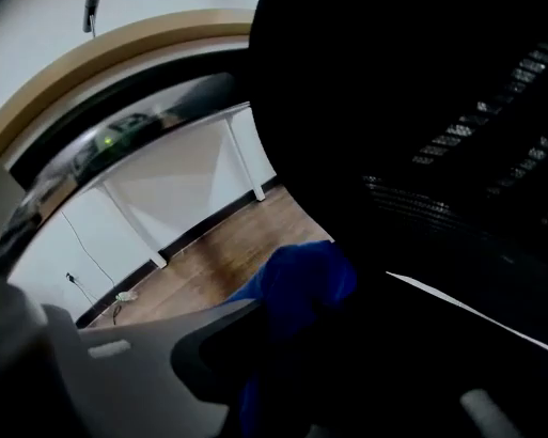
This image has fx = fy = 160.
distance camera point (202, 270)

Around 35.8 in.

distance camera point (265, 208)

Around 48.1 in.

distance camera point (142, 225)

Around 36.4 in.

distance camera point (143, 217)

Around 36.1 in.

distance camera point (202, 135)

Around 38.1 in.

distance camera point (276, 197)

Around 51.5 in.

